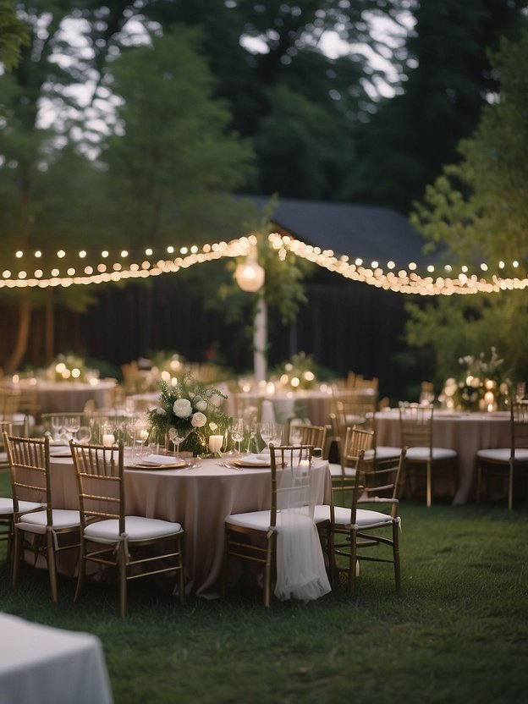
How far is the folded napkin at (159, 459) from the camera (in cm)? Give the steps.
Edges: (142, 457), (181, 460)
Actual span ≈ 25.2 cm
Span in the image = √((181 - 142)² + (460 - 457)²) = 39 px
Focal length ≈ 1020 px
Distance from the camera = focal length · actual span / span in the image = 1020 · 25.2 / 39 = 659.1 cm
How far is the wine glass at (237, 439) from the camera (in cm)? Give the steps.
Edges: (237, 418), (236, 455)
Actual span ≈ 25.7 cm
Span in the image = √((237 - 236)² + (455 - 418)²) = 37 px
Distance from the camera = focal length · actual span / span in the image = 1020 · 25.7 / 37 = 708.5 cm
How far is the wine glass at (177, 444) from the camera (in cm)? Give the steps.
Edges: (170, 428), (179, 456)
Actual span ≈ 20.3 cm
Span in the image = √((179 - 170)² + (456 - 428)²) = 29 px
Distance from the camera = focal length · actual span / span in the image = 1020 · 20.3 / 29 = 714.0 cm
